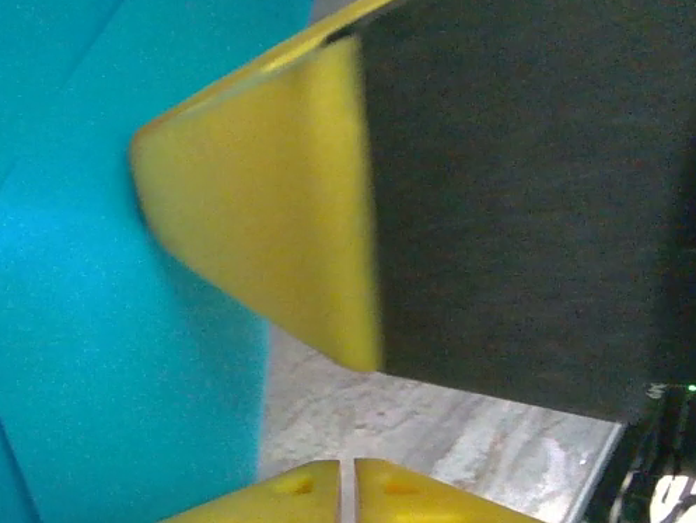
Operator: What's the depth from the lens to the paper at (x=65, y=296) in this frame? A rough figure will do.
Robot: 3 inches
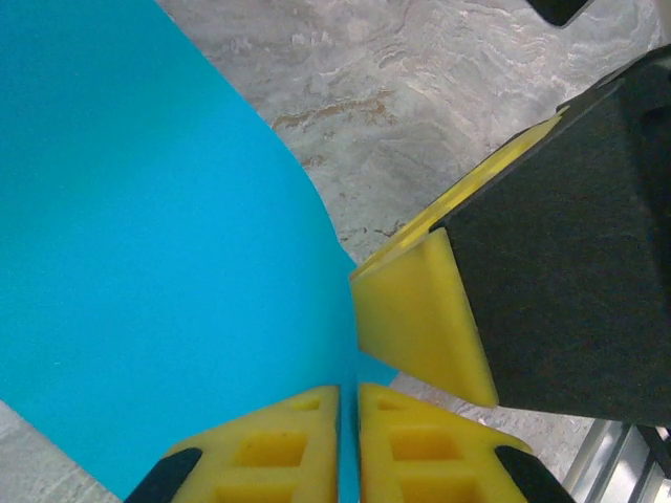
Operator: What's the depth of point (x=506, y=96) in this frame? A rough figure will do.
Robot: 8 inches
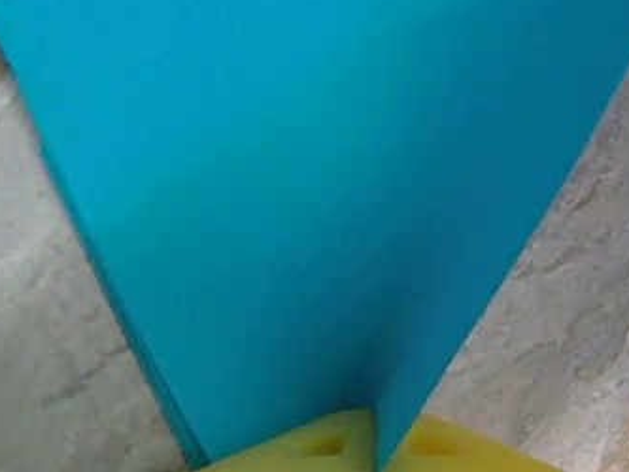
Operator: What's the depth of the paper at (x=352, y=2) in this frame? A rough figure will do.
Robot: 3 inches
